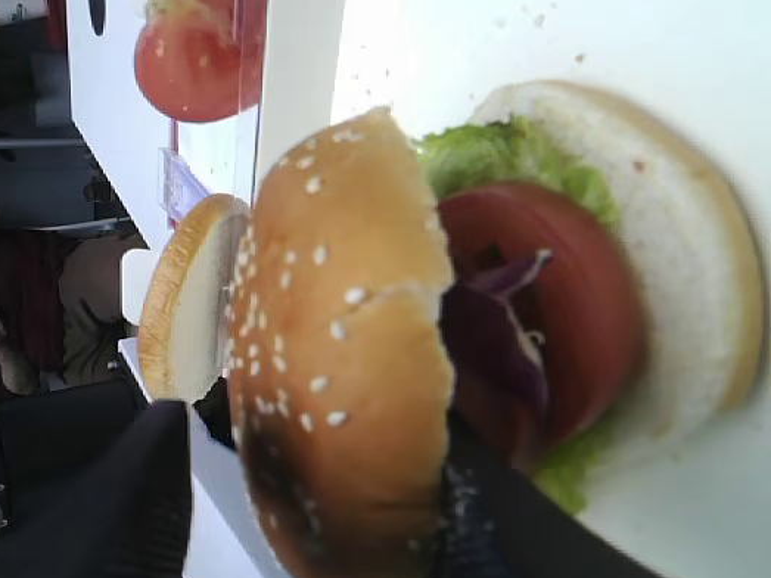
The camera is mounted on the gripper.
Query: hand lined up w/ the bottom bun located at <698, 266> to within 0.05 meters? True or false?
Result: false
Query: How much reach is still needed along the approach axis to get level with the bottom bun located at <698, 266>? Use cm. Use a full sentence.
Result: In the gripper's forward direction, the gap from the tips to the bottom bun located at <698, 266> measures 1.3 centimeters.
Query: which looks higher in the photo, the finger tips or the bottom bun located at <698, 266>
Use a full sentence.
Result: The bottom bun located at <698, 266> is higher in the photo.
